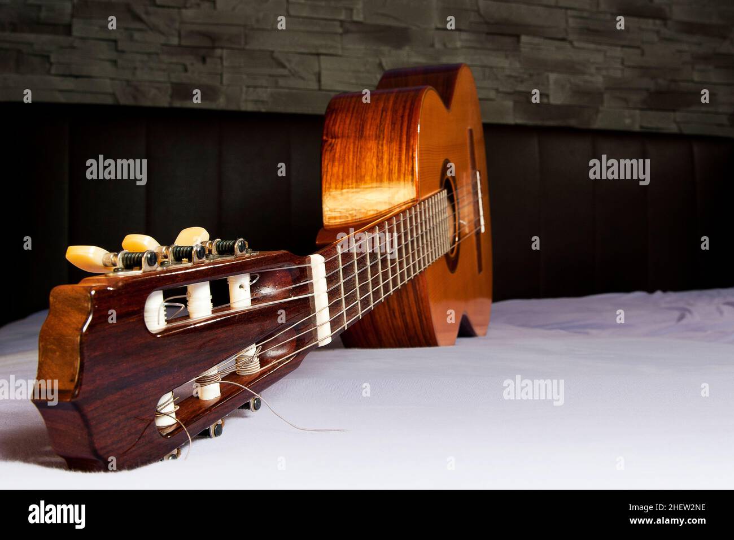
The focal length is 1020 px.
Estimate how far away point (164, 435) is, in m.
0.556
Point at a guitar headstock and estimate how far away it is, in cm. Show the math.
Position in the image: (167, 342)
Edge pixels: (42, 410), (322, 258)
Size in the image = sqrt((322 - 42)^2 + (410 - 258)^2) = 319 px
Real size: about 17.0 cm
Distance from the camera = focal length * real size / size in the image = 1020 * 17.0 / 319 = 54.4 cm
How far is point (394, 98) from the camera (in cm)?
95.8
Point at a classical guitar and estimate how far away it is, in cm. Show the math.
Position in the image: (280, 303)
Edge pixels: (46, 421), (482, 160)
Size in the image = sqrt((482 - 46)^2 + (421 - 160)^2) = 508 px
Real size: about 33.0 cm
Distance from the camera = focal length * real size / size in the image = 1020 * 33.0 / 508 = 66.3 cm
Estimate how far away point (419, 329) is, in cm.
92.9
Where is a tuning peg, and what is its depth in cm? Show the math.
Position in the image: (109, 258)
Edge pixels: (66, 256), (157, 261)
Size in the image = sqrt((157 - 66)^2 + (261 - 256)^2) = 91 px
Real size: about 4.8 cm
Distance from the camera = focal length * real size / size in the image = 1020 * 4.8 / 91 = 53.8 cm
